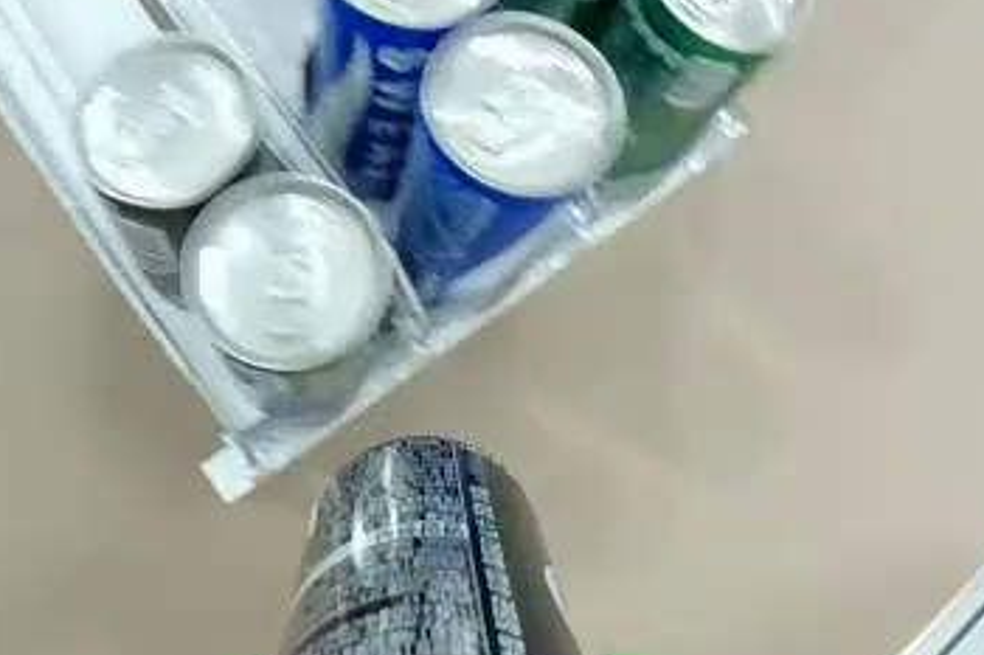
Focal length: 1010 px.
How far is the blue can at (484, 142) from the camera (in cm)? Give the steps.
True size ≈ 4.8 cm
Opposite edges: (428, 73), (545, 217)
Size in pixels = √((545 − 428)² + (217 − 73)²) = 186 px
Depth = focal length × true size / size in pixels = 1010 × 4.8 / 186 = 26.1 cm
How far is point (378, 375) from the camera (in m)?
0.37
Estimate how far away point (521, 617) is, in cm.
13.4
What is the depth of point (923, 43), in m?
0.44
